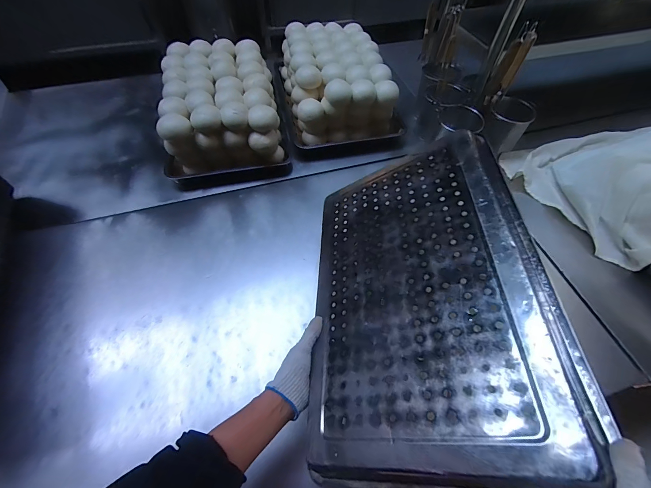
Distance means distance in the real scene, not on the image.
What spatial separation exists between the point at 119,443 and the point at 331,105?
1014 mm

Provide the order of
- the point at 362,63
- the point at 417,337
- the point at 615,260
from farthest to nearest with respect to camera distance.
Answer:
the point at 362,63, the point at 615,260, the point at 417,337

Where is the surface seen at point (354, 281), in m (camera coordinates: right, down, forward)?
(0.052, 0.068, 0.541)

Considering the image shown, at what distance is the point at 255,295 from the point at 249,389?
0.713ft

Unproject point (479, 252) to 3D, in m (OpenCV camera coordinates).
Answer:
(0.222, 0.012, 0.430)

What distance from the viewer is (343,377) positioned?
0.455 metres

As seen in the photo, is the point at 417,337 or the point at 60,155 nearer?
the point at 417,337

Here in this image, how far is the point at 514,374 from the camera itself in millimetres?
337

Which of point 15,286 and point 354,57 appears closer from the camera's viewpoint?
point 15,286

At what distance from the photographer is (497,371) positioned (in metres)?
0.345

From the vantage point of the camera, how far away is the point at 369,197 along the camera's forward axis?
0.638 meters

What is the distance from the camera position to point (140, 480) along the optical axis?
1.171 feet

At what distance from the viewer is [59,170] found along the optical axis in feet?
3.230

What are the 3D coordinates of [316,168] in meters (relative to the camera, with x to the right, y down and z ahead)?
(-0.029, -0.257, 1.019)

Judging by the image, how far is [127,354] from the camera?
669 mm

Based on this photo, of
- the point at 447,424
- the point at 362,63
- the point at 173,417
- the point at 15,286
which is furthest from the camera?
the point at 362,63

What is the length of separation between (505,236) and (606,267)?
655 millimetres

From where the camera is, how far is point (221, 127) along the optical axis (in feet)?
2.874

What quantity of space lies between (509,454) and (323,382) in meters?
0.256

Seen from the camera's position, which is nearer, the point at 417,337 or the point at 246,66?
the point at 417,337

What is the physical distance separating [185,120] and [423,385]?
0.884 metres

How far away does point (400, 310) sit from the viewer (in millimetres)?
453

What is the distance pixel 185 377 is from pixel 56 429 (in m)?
0.253
